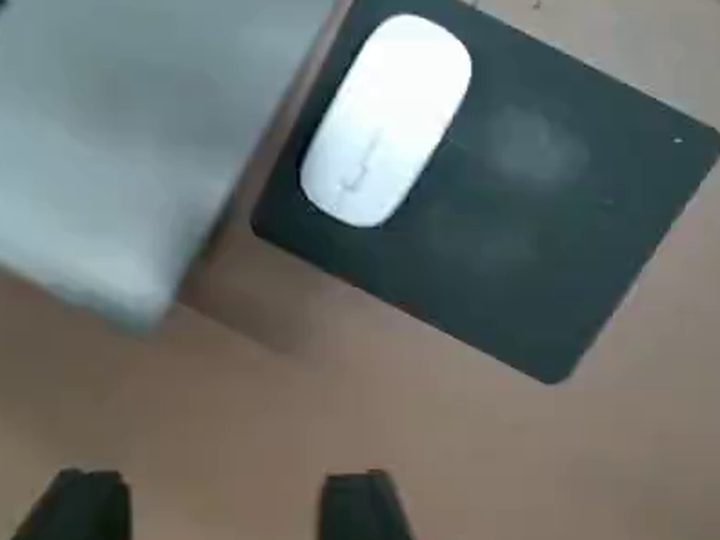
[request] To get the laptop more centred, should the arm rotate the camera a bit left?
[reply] Yes
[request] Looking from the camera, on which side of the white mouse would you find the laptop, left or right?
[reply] Left
